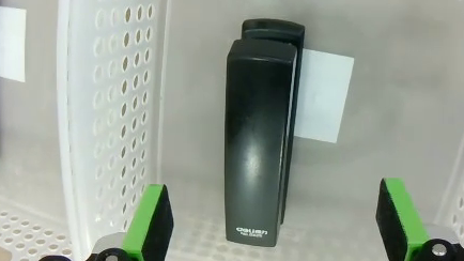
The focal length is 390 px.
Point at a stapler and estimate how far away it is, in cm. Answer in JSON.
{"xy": [261, 132], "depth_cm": 17.1}
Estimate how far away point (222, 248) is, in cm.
24.3
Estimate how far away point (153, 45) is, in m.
0.21
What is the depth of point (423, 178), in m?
0.22
